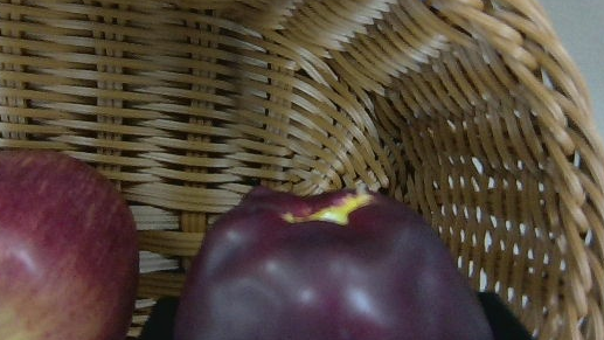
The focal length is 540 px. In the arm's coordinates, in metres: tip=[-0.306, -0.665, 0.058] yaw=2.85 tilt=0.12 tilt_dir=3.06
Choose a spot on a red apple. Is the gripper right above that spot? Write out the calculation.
Red apple: pixel (22, 252)
Going straight down, the gripper lands at: (305, 272)
Gap right in the picture ≈ -0.073 m
Gap up in the picture ≈ 0.032 m
Picture right, in the arm's axes = (cos(yaw), sin(yaw)) = (cos(2.85), sin(2.85)) = (-0.958, 0.287)
Picture up, in the arm's axes = (-sin(yaw), cos(yaw)) = (-0.287, -0.958)
Move = gap right × picture right + gap up × picture up = -0.073 × (-0.958, 0.287) + 0.032 × (-0.287, -0.958) = (0.061, -0.052) m
New position = tip + move = (-0.306, -0.665) + (0.061, -0.052) = (-0.245, -0.717) m
Distance to move = √(0.061² + (-0.052)²) = 0.080 m
Lined up (within 0.02 m)? 0.080 ≥ 0.02, so no
